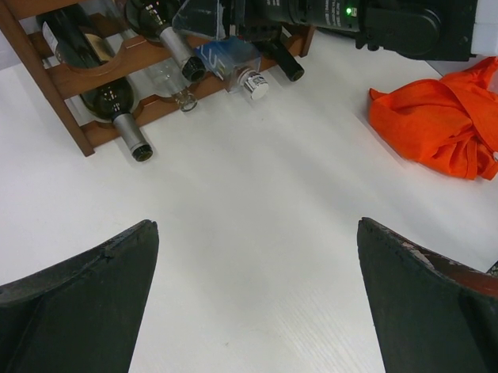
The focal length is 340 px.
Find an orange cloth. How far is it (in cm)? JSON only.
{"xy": [450, 125], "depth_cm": 52.5}
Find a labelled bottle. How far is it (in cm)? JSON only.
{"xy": [231, 56], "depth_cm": 51.0}
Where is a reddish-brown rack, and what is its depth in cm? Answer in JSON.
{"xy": [63, 81], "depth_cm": 39.5}
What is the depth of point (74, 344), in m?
0.082
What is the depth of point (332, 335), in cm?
43.4
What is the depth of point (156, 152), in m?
0.520
